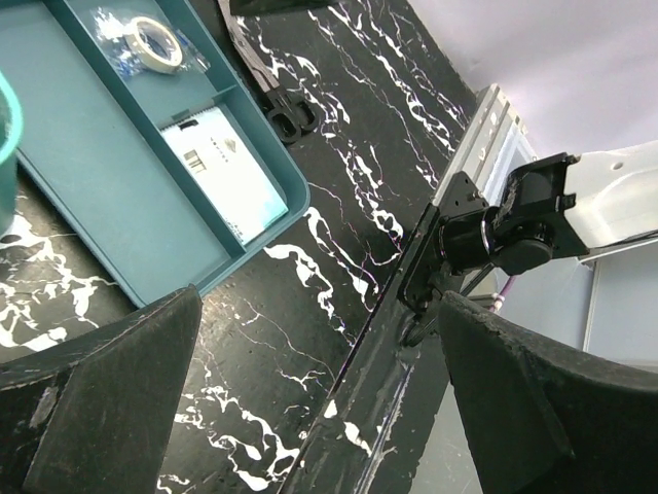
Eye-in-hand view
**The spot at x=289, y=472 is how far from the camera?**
I'd estimate 299 millimetres.

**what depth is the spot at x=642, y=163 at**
Close to 286 millimetres.

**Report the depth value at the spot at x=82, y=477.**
79 millimetres from the camera.

